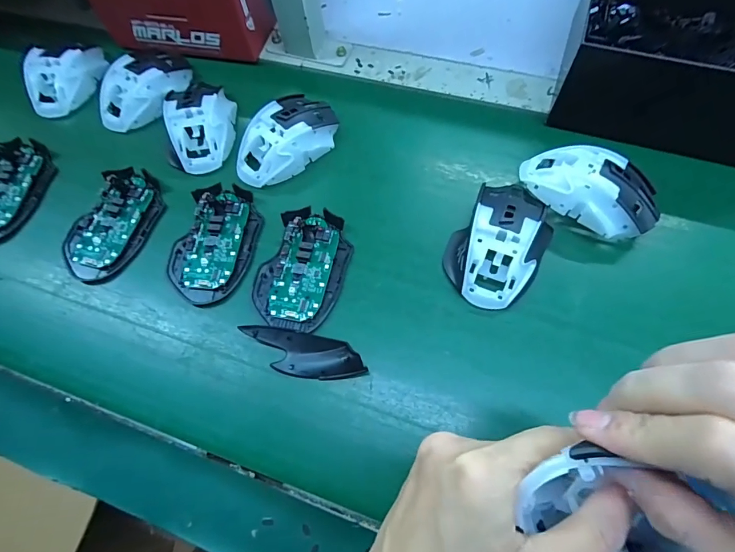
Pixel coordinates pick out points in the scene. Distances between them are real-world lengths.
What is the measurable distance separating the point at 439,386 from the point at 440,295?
7.5cm

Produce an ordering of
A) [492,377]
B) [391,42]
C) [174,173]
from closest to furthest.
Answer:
[492,377], [174,173], [391,42]

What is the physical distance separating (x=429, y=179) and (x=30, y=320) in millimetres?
378

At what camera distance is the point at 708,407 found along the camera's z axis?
4.57 inches

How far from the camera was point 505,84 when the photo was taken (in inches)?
17.10

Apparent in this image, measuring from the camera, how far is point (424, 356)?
1.043 ft

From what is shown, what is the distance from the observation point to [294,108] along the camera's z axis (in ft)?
1.284

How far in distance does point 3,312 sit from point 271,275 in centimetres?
23.5

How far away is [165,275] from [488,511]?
320mm

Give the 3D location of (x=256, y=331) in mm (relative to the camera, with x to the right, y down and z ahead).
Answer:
(-89, 44, 321)

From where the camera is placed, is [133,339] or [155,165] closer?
[133,339]

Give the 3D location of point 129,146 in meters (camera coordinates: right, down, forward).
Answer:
(-0.248, -0.135, 0.421)

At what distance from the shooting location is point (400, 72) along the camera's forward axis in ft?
1.479

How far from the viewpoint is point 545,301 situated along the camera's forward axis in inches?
12.93

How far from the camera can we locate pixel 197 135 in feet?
1.305

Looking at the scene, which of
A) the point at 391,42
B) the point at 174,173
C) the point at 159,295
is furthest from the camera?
the point at 391,42

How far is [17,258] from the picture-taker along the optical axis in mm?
368

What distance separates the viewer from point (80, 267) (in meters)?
0.361

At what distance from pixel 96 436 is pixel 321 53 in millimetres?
436

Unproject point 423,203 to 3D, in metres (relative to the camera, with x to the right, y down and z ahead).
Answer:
(0.053, -0.069, 0.381)

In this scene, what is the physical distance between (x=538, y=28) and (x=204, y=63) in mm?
391

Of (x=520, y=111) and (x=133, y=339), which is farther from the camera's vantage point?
(x=520, y=111)

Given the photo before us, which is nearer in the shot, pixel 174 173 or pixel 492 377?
pixel 492 377
